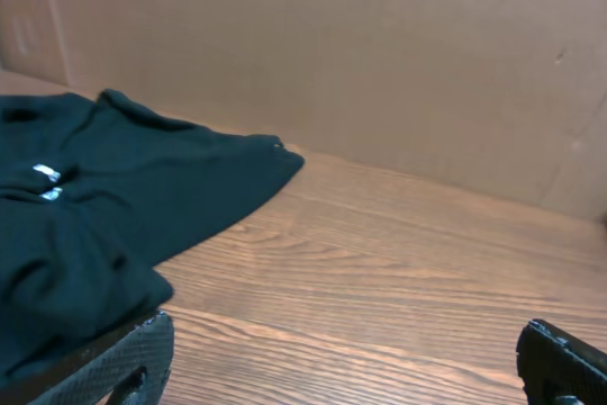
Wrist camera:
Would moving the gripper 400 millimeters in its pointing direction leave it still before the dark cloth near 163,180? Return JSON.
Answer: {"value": false}
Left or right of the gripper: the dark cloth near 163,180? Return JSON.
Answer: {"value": "left"}
